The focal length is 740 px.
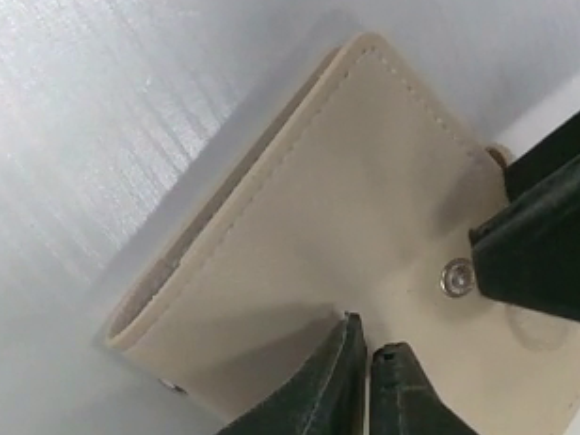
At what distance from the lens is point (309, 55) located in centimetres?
15.3

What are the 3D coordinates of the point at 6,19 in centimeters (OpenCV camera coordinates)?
(-4.6, -3.3, 13.2)

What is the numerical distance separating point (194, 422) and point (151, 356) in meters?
0.03

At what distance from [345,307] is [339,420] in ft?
0.12

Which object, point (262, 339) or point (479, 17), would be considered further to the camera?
point (479, 17)

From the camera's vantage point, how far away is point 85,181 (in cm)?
14.0

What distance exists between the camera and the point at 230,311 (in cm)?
14.0

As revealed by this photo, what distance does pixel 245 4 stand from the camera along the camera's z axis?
5.78 inches

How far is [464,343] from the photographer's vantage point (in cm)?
16.1

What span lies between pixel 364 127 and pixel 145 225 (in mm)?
46

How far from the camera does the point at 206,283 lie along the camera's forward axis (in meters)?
0.14

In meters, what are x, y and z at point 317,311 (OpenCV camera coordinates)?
(0.006, 0.019, 0.147)

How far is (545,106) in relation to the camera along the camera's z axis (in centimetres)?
17.9

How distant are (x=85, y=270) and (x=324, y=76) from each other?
0.189 ft

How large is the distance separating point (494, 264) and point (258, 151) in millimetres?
53

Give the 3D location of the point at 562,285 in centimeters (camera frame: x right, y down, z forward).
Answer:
(4.6, 1.1, 12.0)

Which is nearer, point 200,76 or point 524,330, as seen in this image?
point 200,76

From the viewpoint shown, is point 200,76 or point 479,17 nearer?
point 200,76

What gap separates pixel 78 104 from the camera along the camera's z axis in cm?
13.8

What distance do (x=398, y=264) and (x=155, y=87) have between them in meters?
0.06

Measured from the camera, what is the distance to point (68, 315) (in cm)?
14.3
